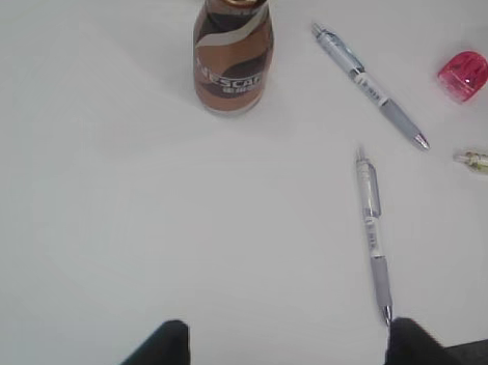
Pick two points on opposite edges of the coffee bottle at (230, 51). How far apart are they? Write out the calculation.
Actual size ≈ 5.4 cm
Endpoints: (193, 51), (272, 51)
Size in the image = 272 - 193 = 79 px
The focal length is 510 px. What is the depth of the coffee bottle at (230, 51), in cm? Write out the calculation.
Depth = focal length × actual size / size in the image = 510 × 5.4 / 79 = 34.9 cm
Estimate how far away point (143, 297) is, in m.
0.38
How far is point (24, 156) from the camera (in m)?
0.39
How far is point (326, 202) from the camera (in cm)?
42.1
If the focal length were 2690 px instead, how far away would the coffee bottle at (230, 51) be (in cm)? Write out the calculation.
Depth = focal length × actual size / size in the image = 2690 × 5.4 / 79 = 183.9 cm
